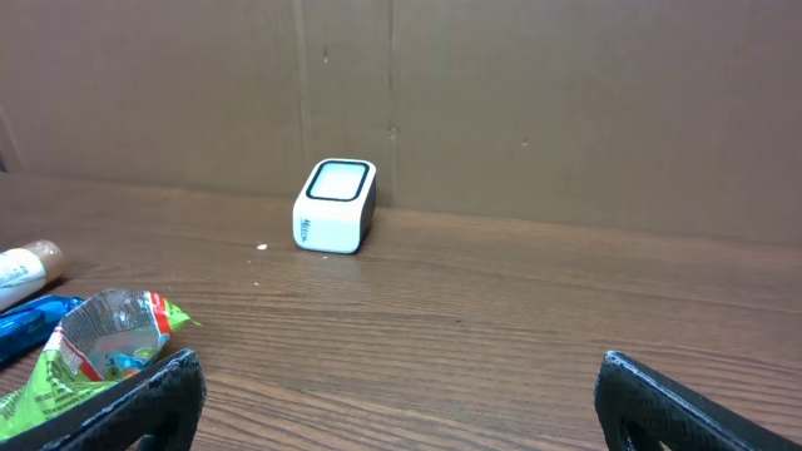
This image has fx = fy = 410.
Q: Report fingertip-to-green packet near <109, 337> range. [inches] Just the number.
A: 12.2
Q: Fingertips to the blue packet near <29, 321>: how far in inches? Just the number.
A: 16.3
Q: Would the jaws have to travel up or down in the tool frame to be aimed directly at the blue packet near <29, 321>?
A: down
